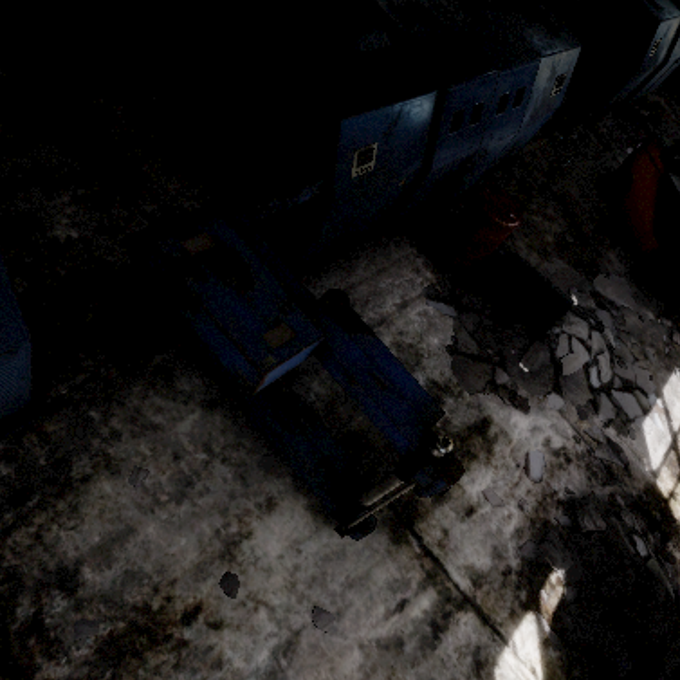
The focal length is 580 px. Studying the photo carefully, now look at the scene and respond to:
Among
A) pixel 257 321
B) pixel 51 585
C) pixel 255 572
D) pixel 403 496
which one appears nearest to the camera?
pixel 257 321

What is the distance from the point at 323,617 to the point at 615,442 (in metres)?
4.53

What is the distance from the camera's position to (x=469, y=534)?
548cm

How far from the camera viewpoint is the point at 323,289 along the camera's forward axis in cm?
627

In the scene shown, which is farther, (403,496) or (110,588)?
(403,496)

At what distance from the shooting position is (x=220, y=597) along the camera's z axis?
4.31 m

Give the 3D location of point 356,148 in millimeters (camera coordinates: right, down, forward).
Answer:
(166, -1675, 5246)

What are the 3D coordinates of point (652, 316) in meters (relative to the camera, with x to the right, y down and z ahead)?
(4.94, -0.35, 8.84)

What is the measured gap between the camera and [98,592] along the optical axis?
4021 millimetres

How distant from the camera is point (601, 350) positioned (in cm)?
751

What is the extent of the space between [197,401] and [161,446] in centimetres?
51

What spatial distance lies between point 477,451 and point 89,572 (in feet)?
12.5

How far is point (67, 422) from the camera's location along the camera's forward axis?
452 cm

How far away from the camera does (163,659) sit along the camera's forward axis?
13.0ft

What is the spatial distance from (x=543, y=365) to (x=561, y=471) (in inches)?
52.6

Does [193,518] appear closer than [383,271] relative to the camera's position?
Yes

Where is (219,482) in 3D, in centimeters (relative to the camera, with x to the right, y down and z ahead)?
(-98, 119, 475)

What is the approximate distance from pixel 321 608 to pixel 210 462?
1499 millimetres

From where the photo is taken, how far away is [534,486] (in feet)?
20.1

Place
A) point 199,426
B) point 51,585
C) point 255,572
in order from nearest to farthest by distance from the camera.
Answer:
point 51,585 → point 255,572 → point 199,426

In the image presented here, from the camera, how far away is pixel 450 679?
4.69m

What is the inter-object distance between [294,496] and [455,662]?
201 centimetres

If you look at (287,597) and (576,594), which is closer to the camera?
(287,597)
